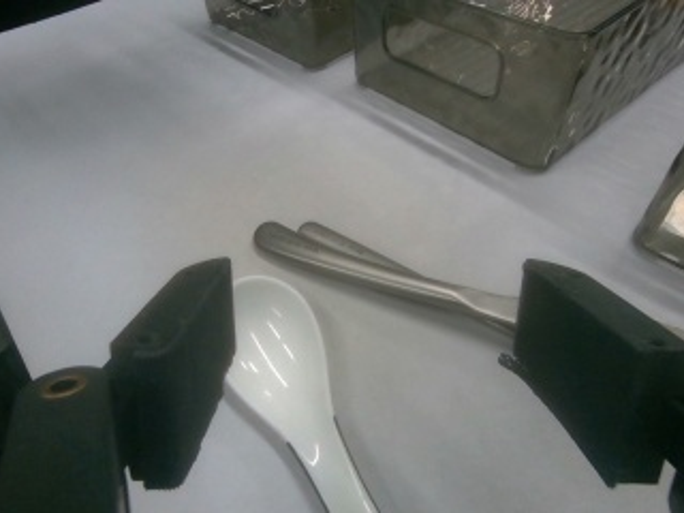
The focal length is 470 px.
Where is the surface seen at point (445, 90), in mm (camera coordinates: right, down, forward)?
(60, -96, 269)

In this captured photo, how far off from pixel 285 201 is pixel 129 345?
0.20m

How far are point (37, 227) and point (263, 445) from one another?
0.611ft

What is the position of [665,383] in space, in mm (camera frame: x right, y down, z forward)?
(47, 18, 68)

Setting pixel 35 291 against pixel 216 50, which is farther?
pixel 216 50

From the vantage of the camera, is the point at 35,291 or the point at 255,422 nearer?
the point at 255,422

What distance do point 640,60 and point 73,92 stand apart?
0.38 meters

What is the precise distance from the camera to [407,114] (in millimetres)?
302

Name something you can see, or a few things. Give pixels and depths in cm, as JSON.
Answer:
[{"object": "glossy white ceramic spoon", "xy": [281, 353], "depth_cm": 19.2}]

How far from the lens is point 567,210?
0.24 m

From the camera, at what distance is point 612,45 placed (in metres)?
0.22

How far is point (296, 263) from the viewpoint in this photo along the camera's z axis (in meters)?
0.23

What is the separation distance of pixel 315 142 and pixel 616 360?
242 mm

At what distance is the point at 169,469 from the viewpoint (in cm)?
6.9

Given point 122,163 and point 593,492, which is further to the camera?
point 122,163

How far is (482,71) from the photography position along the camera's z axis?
9.52 inches

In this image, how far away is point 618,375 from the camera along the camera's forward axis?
0.235ft

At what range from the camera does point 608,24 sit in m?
0.20
